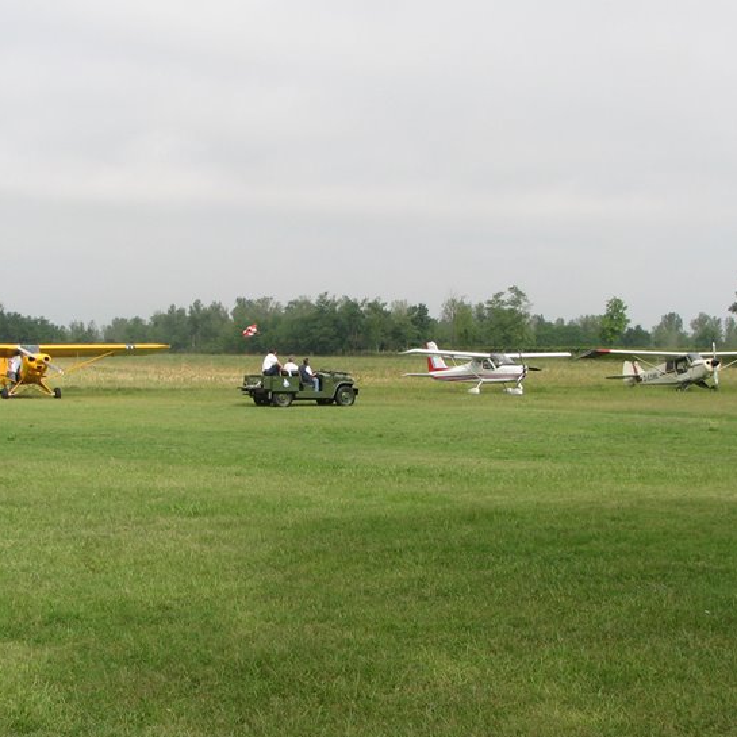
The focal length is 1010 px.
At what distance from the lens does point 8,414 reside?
25.2m

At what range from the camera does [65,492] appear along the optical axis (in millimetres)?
10517

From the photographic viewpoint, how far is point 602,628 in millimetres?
5315

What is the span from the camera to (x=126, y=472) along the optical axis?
1247 cm

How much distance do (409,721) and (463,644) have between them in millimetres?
1035

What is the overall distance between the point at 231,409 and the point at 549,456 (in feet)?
50.2

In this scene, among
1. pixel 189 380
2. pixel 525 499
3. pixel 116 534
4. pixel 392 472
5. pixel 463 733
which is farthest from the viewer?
pixel 189 380

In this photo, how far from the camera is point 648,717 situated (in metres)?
4.04

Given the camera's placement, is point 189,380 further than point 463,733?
Yes

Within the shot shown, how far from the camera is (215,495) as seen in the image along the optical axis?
34.3 ft

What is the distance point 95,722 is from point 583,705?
1.99m

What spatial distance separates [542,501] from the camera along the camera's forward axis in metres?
10.1

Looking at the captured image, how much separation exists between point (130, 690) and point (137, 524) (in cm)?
448

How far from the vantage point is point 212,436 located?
61.1 feet

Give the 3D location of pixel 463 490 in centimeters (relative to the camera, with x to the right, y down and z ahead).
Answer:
(103, 133, 1100)

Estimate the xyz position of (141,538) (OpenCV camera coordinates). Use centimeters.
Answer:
(-180, 135, 795)

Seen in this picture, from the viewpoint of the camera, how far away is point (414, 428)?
20817 millimetres

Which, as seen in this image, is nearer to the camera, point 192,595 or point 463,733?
point 463,733

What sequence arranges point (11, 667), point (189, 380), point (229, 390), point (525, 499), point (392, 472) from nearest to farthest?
point (11, 667), point (525, 499), point (392, 472), point (229, 390), point (189, 380)

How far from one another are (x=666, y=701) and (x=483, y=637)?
1.12 meters

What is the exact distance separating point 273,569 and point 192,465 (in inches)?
268

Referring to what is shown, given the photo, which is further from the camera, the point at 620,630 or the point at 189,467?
the point at 189,467

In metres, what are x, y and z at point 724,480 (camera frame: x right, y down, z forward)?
(4.15, 1.31, 11.79)
